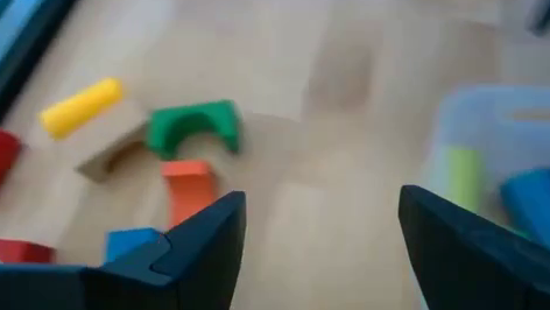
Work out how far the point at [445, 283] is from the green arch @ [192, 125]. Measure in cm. 22.7cm
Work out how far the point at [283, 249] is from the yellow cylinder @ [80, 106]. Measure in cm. 18.1cm
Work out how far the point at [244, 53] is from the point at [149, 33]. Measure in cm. 9.2cm
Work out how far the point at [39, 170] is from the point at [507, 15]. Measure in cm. 39.9cm
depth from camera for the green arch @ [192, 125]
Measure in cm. 28.0cm
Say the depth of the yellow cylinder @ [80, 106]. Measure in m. 0.278m
